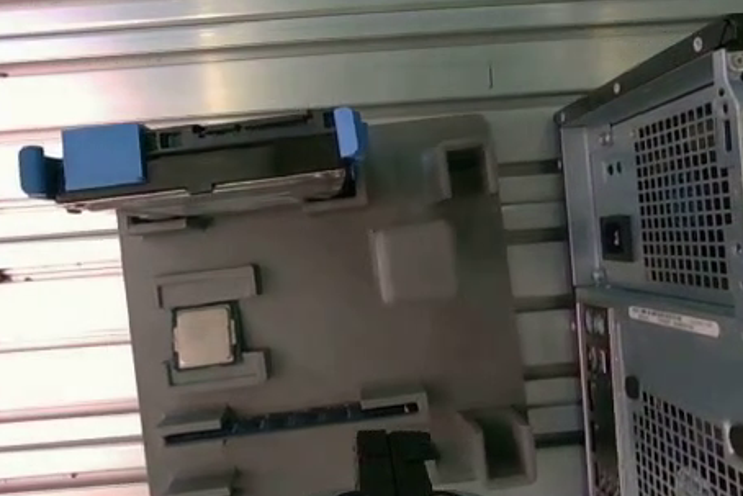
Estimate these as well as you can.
Input: Roughly how far is the thin memory stick @ [287, 421] from the disk @ [205, 157] in the actual scene in inches? Round it. Digits only.
Output: 7
Input: How far does the disk @ [205, 157] lie from the point of view of this shot in inches? Round it. Digits only.
Output: 9
Input: In this image, is the processor chip @ [202, 338] narrower than 2 inches?
Output: Yes
Input: Range to the thin memory stick @ [287, 421] in inches? Round it. Digits only.
Output: 14
